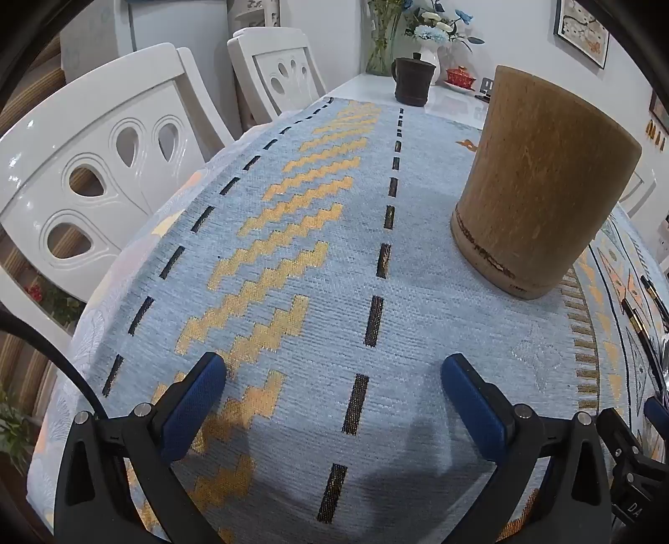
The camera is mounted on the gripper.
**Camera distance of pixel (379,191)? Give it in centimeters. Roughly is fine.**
19

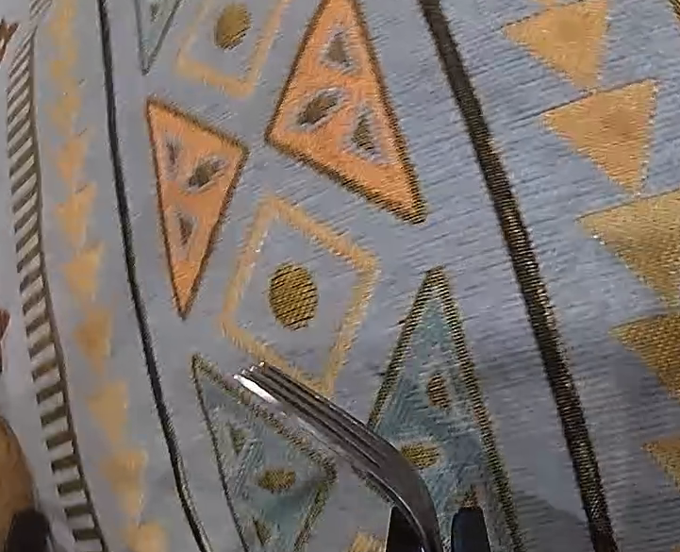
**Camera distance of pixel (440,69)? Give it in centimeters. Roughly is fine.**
14

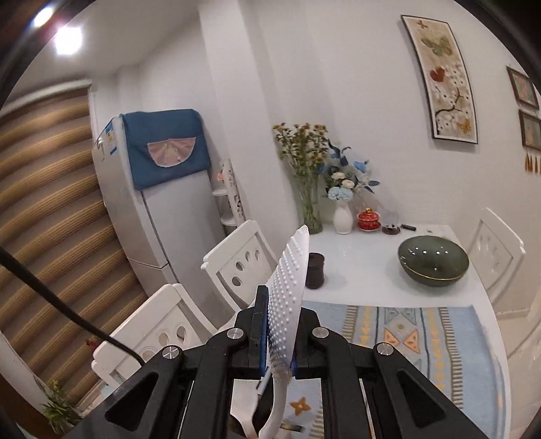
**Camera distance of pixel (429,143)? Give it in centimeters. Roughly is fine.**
67

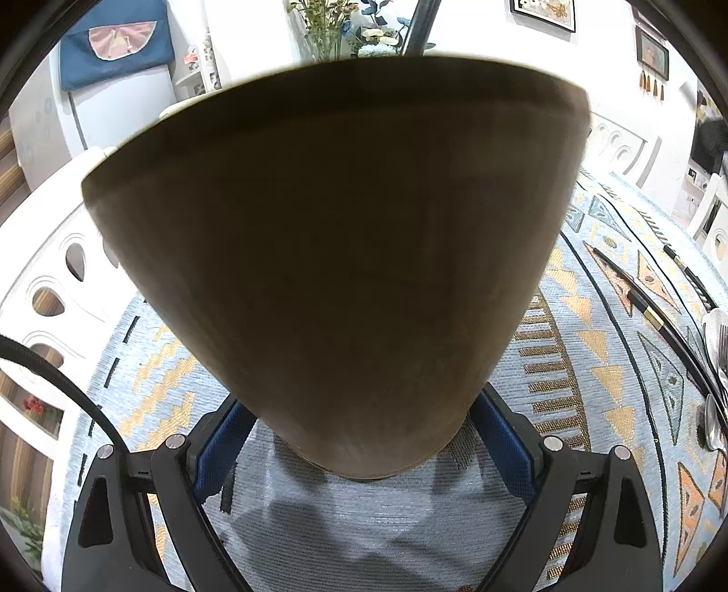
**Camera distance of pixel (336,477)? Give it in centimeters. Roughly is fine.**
10

